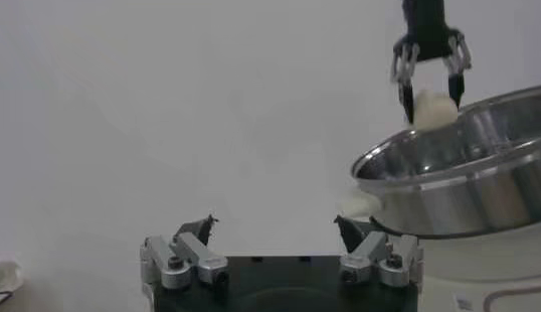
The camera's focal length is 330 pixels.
the surface at (171, 32) depth from viewpoint: 65.5 cm
the surface at (167, 225) observed depth: 69.0 cm
nearest pick (the surface at (483, 298), the surface at (135, 262)): The surface at (483, 298)
viewer distance to the surface at (99, 199): 66.1 cm
lens-to-surface at (132, 102) distance: 65.4 cm
